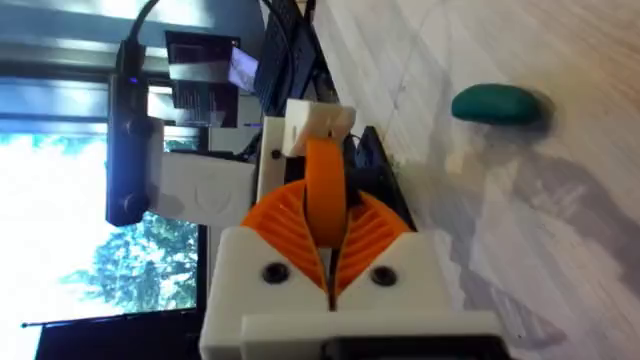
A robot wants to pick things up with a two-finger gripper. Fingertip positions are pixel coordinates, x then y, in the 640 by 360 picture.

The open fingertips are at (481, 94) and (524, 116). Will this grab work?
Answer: No

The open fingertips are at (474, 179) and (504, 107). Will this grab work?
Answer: No

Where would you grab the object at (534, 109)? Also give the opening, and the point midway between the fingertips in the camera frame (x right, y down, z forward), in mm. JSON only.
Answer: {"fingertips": [[495, 137], [507, 70]], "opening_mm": 53, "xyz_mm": [142, -56, 293]}

